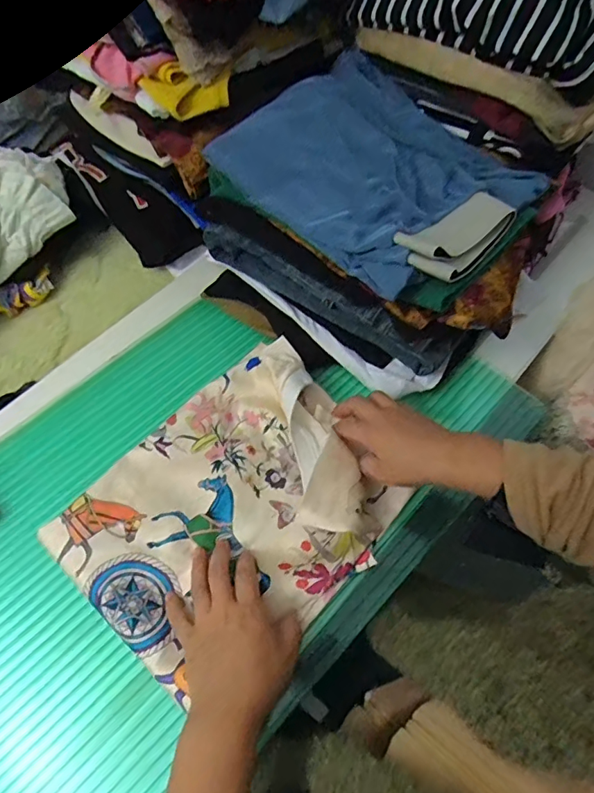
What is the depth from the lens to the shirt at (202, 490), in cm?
48.1
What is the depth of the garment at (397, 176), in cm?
53.0
